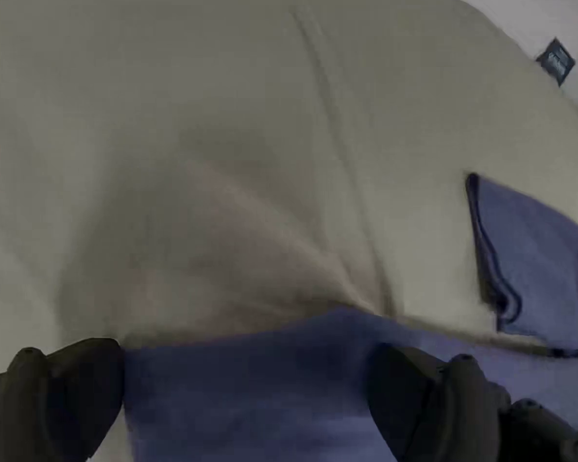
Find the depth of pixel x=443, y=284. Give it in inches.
5.1 in

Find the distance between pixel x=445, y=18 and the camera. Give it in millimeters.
306 mm

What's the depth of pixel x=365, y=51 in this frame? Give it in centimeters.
18.4 cm

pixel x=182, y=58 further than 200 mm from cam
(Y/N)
N

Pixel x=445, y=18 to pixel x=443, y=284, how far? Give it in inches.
17.1 in

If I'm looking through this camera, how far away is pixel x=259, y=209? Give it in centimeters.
11.7 cm

